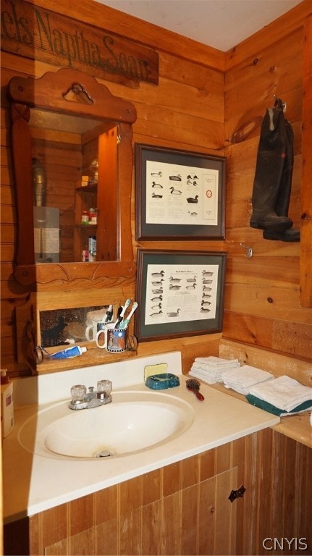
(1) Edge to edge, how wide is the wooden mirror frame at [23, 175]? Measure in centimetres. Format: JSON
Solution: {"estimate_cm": 34.5}
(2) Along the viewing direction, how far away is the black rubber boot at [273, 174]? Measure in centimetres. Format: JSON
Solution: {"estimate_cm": 151.2}
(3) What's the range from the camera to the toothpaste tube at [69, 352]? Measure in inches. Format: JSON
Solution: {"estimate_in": 59.1}
